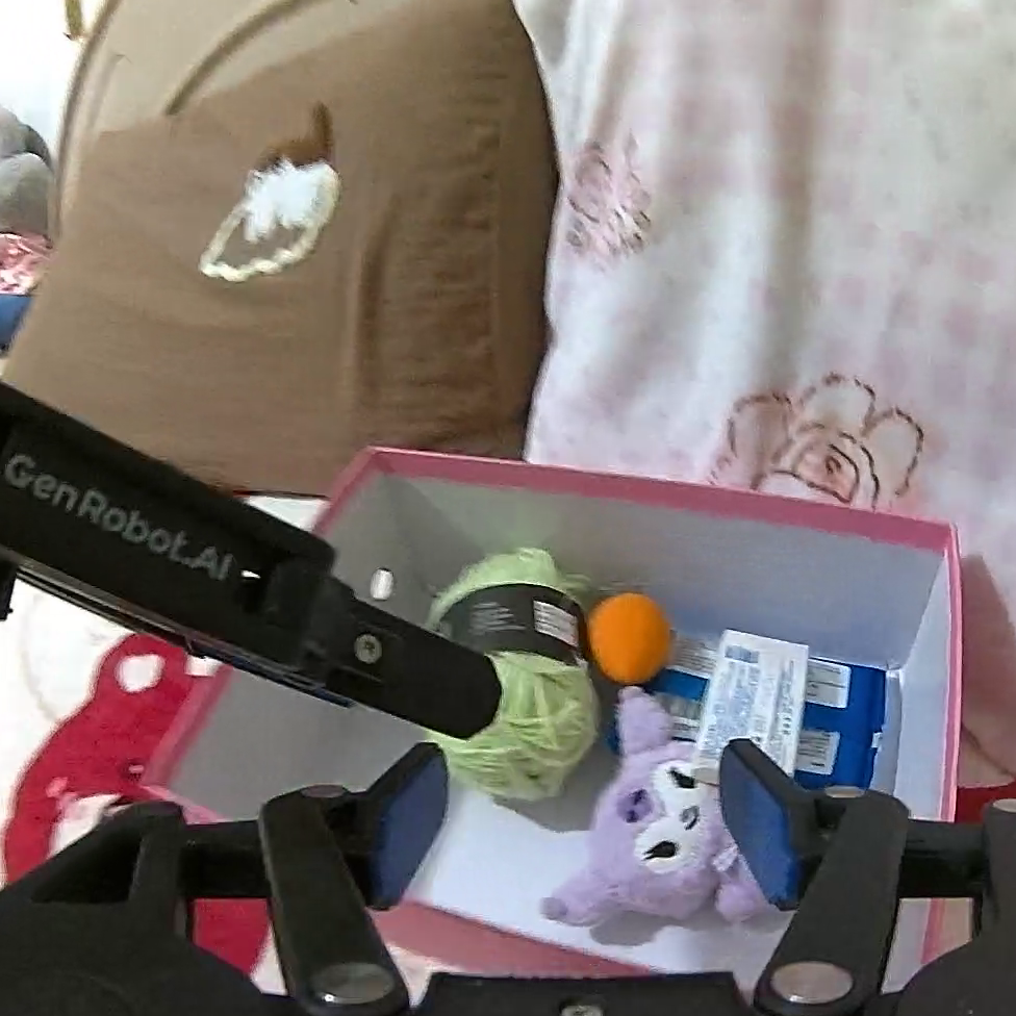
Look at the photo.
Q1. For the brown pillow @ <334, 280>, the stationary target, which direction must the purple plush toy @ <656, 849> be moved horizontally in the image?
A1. Left.

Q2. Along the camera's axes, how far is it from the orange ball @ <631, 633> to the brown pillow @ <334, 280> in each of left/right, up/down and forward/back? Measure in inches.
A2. 6.9 in to the left, 8.3 in up, 3.4 in forward.

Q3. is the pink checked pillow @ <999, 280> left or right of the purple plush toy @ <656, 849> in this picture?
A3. Right.

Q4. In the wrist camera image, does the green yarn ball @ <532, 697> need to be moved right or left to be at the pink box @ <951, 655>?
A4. Right.

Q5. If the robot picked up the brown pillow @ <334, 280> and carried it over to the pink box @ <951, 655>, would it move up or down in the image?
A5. Down.

